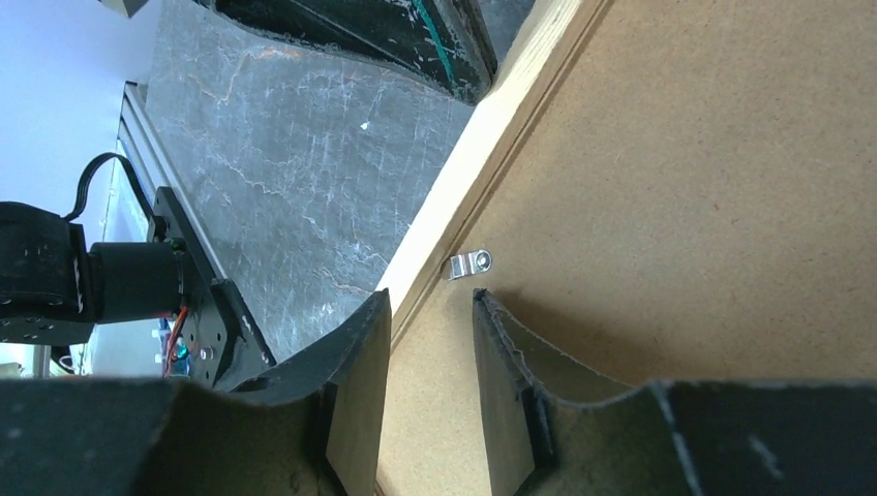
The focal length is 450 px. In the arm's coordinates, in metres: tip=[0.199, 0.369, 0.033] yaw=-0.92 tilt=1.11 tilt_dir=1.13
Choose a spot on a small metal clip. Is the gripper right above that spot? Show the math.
Small metal clip: pixel (473, 262)
Going straight down, the gripper lands at: (461, 297)
Offset right in the image ≈ 0.007 m
Offset up in the image ≈ 0.012 m
Image right, in the arm's axes = (cos(yaw), sin(yaw)) = (cos(-0.92), sin(-0.92)) = (0.606, -0.796)
Image up, in the arm's axes = (-sin(yaw), cos(yaw)) = (0.796, 0.606)
Move = offset right × image right + offset up × image up = 0.007 × (0.606, -0.796) + 0.012 × (0.796, 0.606) = (0.014, 0.002) m
New position = tip + move = (0.199, 0.369) + (0.014, 0.002) = (0.213, 0.371) m
Distance to move = √(0.014² + 0.002²) = 0.014 m
Lined up (within 0.02 m)? 0.014 < 0.02, so yes
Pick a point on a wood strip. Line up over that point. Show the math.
Wood strip: pixel (555, 30)
Going straight down, the gripper lands at: (461, 297)
Offset right in the image ≈ 0.045 m
Offset up in the image ≈ 0.077 m
Image right, in the arm's axes = (cos(yaw), sin(yaw)) = (cos(-0.92), sin(-0.92)) = (0.606, -0.796)
Image up, in the arm's axes = (-sin(yaw), cos(yaw)) = (0.796, 0.606)
Move = offset right × image right + offset up × image up = 0.045 × (0.606, -0.796) + 0.077 × (0.796, 0.606) = (0.089, 0.011) m
New position = tip + move = (0.199, 0.369) + (0.089, 0.011) = (0.288, 0.380) m
Distance to move = √(0.089² + 0.011²) = 0.090 m
Lined up to begin with (within 0.02 m)? 0.090 ≥ 0.02, so no
